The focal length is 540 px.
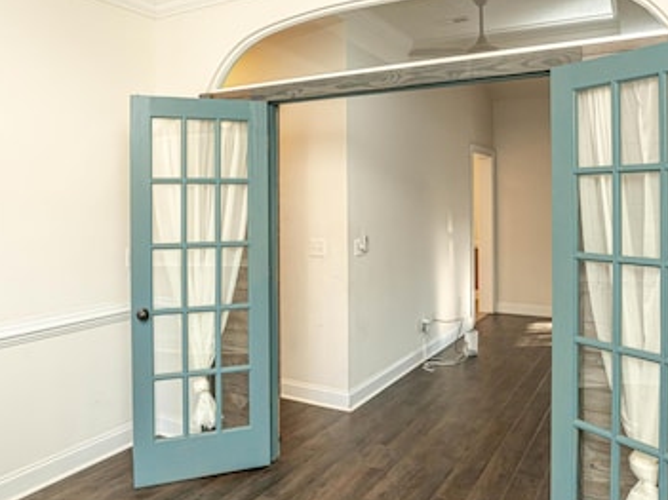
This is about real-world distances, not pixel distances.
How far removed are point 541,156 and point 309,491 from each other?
19.0 ft

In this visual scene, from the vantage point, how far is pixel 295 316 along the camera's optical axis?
14.1ft

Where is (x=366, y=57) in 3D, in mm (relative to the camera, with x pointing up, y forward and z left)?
(1006, 2760, -173)

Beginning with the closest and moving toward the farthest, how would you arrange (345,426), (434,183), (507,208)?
(345,426) < (434,183) < (507,208)

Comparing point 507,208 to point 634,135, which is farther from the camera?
point 507,208

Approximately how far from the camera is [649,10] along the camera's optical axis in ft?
6.85

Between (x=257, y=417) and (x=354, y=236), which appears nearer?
(x=257, y=417)

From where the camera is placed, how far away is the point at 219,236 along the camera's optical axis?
10.2 feet

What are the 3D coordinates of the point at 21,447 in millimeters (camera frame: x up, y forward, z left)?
(-1019, 2942, 1615)

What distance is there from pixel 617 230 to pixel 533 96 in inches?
226

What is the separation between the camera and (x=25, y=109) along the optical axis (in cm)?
288

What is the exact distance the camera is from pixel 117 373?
3404mm

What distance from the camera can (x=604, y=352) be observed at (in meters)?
2.16

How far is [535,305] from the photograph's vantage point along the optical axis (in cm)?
740

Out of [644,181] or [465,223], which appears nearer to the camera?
[644,181]

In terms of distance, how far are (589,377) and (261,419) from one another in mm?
1802

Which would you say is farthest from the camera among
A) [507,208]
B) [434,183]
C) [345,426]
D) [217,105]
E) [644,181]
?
[507,208]

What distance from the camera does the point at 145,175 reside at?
295 centimetres

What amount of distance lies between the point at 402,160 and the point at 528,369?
2244 mm

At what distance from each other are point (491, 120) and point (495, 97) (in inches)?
12.5

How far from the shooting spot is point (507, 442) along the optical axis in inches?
138

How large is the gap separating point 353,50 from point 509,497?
97.3 inches

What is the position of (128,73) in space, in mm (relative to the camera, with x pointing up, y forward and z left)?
(1110, 3364, 1275)
